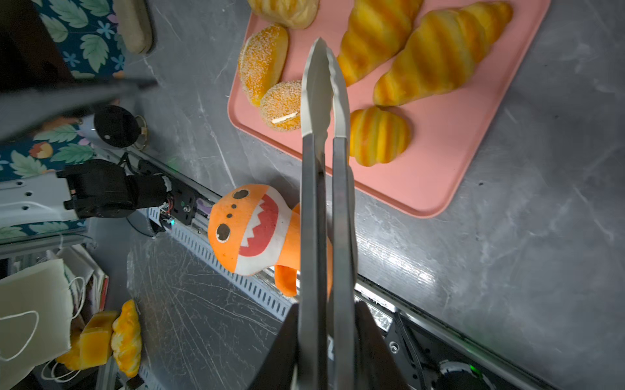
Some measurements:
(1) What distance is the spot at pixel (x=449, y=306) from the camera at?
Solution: 27.9 cm
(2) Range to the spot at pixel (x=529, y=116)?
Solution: 23.9 cm
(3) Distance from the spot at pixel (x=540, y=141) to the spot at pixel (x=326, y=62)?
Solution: 25.1 cm
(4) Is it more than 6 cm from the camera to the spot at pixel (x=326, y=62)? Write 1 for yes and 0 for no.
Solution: 1
